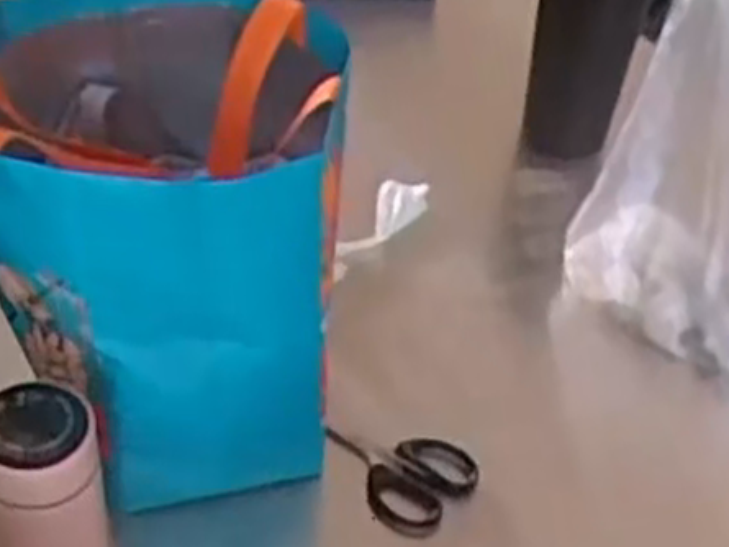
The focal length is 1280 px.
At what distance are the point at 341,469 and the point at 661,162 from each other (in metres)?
0.303

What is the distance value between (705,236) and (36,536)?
0.482 metres

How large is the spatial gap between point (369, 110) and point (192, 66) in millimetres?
535

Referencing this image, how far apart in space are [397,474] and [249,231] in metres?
0.221

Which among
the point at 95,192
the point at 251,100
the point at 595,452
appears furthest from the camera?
the point at 595,452

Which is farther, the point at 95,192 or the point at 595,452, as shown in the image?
the point at 595,452

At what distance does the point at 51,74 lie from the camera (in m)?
0.783

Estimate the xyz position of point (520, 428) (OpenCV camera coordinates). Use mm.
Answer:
(101, 102, 847)

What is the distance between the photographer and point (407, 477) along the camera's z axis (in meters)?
0.781

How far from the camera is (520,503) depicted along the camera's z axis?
795mm

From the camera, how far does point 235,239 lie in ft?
2.065

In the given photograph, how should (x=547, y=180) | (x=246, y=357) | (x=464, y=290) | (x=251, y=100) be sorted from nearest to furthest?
(x=246, y=357)
(x=251, y=100)
(x=464, y=290)
(x=547, y=180)

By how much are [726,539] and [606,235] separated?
0.227 meters

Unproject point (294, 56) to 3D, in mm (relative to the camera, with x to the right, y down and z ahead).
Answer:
(-40, -121, 726)

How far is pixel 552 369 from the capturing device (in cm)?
89.8

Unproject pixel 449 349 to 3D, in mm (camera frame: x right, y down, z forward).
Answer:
(58, 53, 889)

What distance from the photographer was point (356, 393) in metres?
0.825

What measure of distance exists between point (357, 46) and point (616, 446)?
1.983 feet

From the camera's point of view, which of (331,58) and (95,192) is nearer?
(95,192)

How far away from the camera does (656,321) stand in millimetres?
888

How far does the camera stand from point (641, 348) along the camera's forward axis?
900 millimetres

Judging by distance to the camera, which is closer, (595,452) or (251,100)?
(251,100)

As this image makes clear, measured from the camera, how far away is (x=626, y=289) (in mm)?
917
